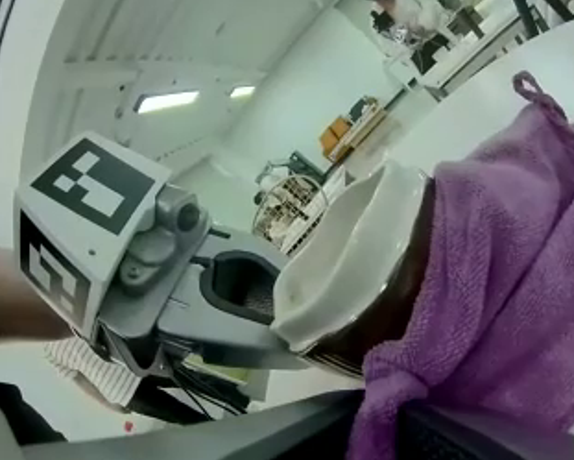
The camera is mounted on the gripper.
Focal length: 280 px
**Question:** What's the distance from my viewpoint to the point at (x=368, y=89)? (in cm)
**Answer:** 622cm

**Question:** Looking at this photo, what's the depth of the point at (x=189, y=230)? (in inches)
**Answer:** 8in

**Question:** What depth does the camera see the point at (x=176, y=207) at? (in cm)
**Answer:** 20cm

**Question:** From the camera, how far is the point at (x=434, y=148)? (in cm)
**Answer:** 31cm

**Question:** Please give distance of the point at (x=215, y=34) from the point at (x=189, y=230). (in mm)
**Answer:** 4632mm

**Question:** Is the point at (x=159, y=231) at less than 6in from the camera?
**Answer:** no

